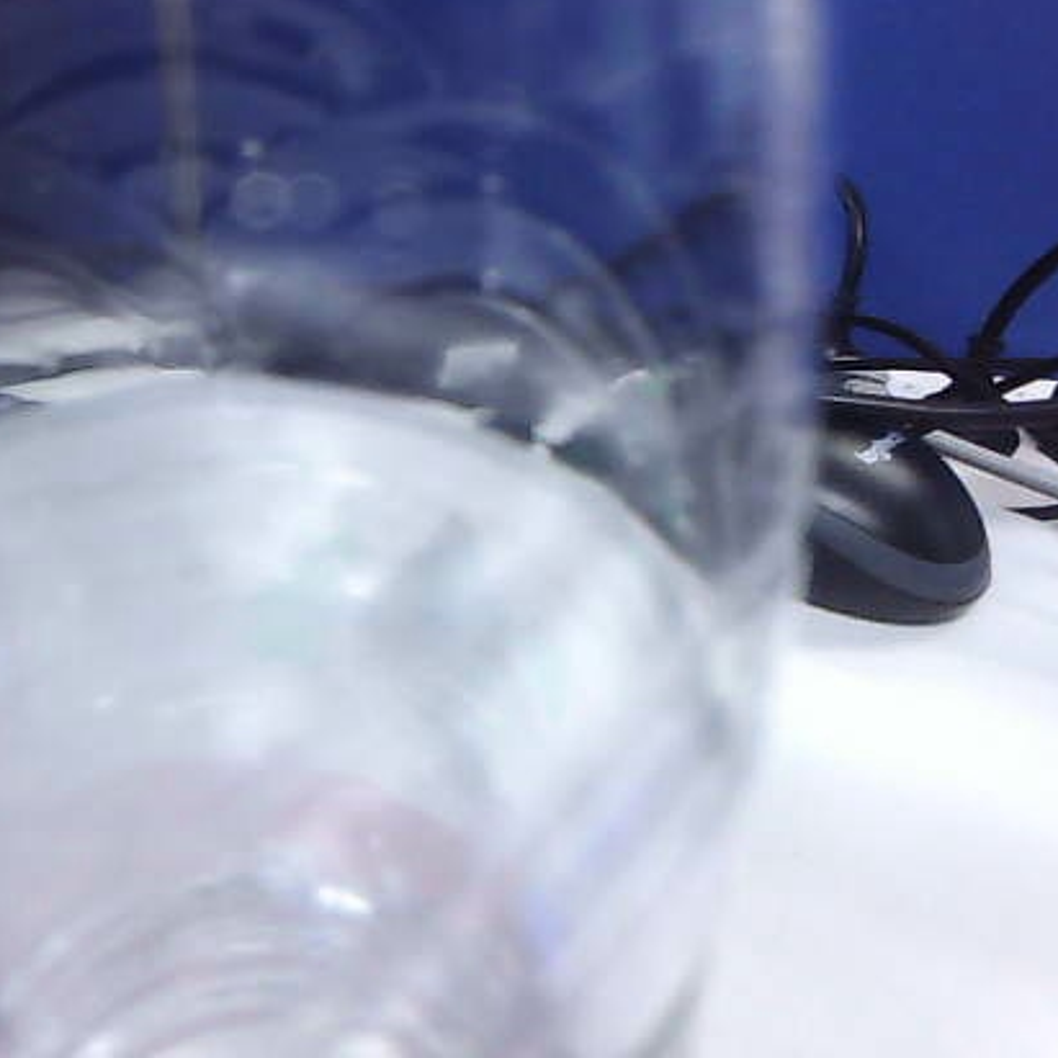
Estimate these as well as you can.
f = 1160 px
1. width of the black mouse?
approx. 4.0 centimeters
2. The black mouse is how far from the camera?
approx. 26.3 centimeters
